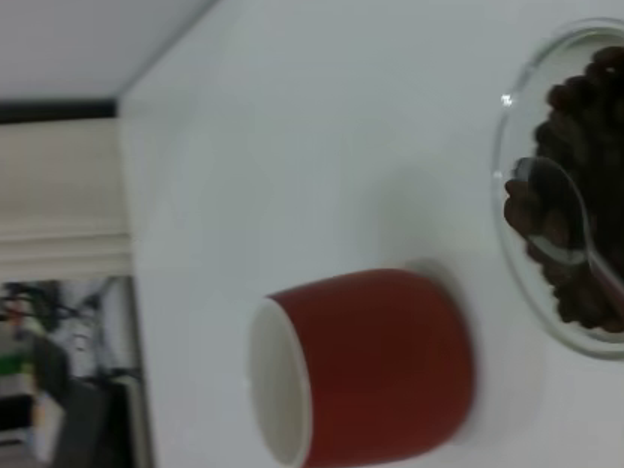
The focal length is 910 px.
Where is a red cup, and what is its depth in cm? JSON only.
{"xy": [359, 359], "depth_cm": 39.8}
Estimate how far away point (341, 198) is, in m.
0.545
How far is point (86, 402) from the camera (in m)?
1.503
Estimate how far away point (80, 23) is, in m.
0.738
